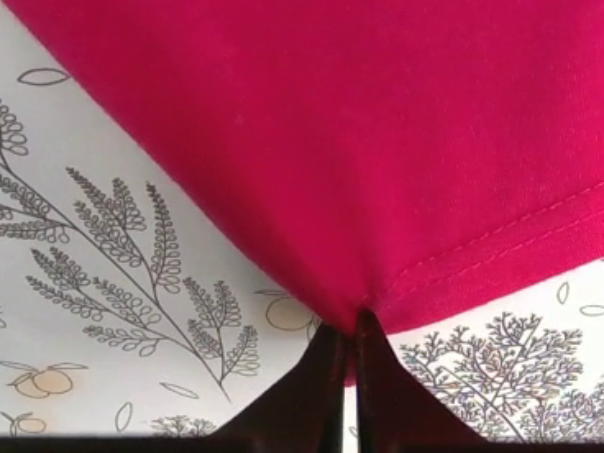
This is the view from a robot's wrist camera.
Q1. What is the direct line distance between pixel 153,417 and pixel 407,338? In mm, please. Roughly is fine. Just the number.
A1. 70

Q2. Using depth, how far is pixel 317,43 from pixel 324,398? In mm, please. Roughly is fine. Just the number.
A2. 55

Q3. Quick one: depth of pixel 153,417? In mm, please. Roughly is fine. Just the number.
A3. 171

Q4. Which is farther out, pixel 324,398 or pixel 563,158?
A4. pixel 563,158

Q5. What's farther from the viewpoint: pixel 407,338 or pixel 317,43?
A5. pixel 407,338

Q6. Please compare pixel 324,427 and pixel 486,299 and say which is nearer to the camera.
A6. pixel 324,427

